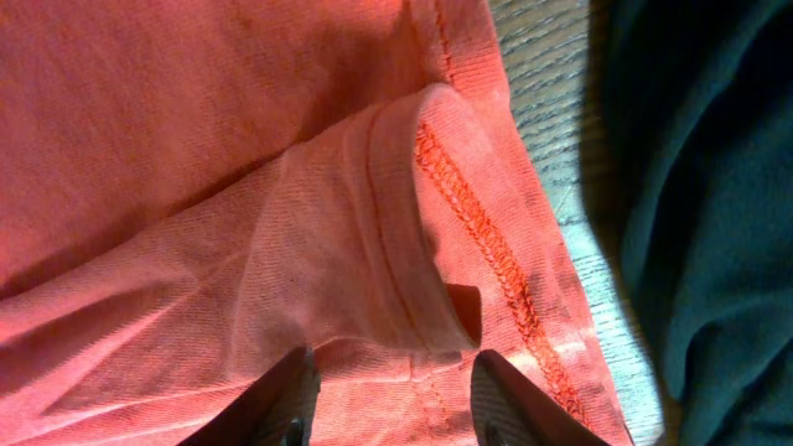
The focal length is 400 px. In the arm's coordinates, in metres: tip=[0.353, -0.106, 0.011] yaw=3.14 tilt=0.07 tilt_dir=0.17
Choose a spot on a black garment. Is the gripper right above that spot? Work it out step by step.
Black garment: at (698, 98)
Spot straight below the gripper: (395, 341)
Gap right in the image ≈ 0.054 m
Gap up in the image ≈ 0.061 m
Image right, in the arm's axes = (cos(yaw), sin(yaw)) = (cos(3.14), sin(3.14)) = (-1.000, 0.002)
Image up, in the arm's axes = (-sin(yaw), cos(yaw)) = (-0.002, -1.000)
Move = gap right × image right + gap up × image up = 0.054 × (-1.000, 0.002) + 0.061 × (-0.002, -1.000) = (-0.054, -0.061) m
New position = tip + move = (0.353, -0.106) + (-0.054, -0.061) = (0.299, -0.167) m
Length of the move = √((-0.054)² + (-0.061)²) = 0.081 m
Lined up (within 0.02 m)? 0.081 ≥ 0.02, so no
